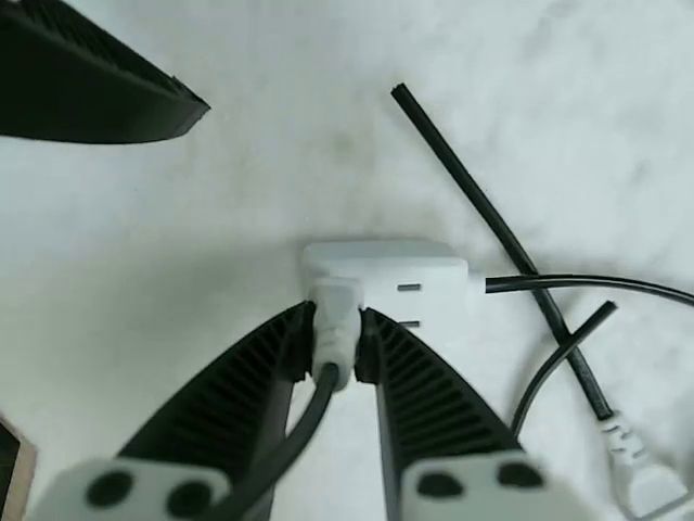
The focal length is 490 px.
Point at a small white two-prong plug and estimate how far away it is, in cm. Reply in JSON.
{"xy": [333, 345], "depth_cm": 12.1}
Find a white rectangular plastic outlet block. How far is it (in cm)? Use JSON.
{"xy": [385, 264], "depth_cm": 14.7}
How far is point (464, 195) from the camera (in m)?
0.163
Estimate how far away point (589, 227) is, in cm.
16.4
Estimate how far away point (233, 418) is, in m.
0.092
